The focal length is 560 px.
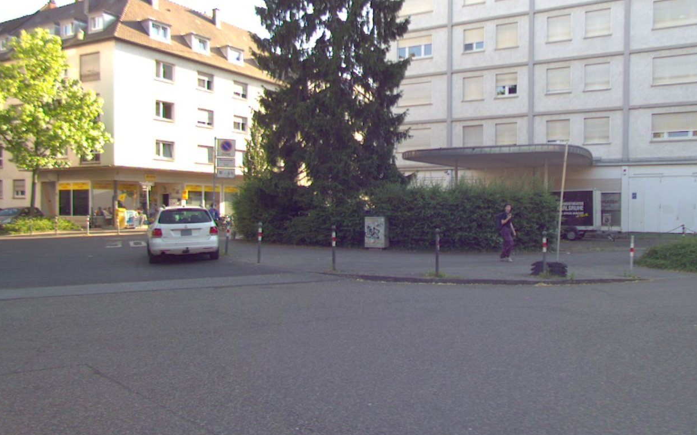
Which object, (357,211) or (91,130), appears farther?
(91,130)

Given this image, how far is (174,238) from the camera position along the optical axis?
48.1 ft

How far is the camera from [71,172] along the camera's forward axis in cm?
4203

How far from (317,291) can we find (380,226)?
9050 millimetres

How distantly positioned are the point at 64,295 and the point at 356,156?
12705mm

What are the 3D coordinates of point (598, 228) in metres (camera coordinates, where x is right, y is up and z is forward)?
(12.30, -0.53, 26.62)

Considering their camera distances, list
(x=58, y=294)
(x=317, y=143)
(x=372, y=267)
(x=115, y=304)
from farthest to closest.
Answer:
1. (x=317, y=143)
2. (x=372, y=267)
3. (x=58, y=294)
4. (x=115, y=304)

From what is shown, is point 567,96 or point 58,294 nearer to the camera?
point 58,294

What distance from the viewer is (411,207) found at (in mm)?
18844

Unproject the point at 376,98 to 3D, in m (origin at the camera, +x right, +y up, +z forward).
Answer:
(1.08, 4.32, 21.11)

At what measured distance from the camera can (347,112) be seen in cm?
2283

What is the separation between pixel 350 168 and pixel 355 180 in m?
0.91

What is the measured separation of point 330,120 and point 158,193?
2830 centimetres

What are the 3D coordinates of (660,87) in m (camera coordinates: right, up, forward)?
(16.34, 6.61, 27.89)

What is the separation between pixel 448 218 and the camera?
61.1 ft

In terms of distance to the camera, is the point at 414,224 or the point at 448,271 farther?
the point at 414,224

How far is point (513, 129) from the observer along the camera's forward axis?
32.6 meters

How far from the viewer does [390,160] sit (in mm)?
21645

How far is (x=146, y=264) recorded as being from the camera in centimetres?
1440

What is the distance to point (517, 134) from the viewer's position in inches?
1273

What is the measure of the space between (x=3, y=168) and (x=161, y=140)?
1385 cm

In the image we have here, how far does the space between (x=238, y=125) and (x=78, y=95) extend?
14885 mm

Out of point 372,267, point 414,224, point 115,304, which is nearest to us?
point 115,304
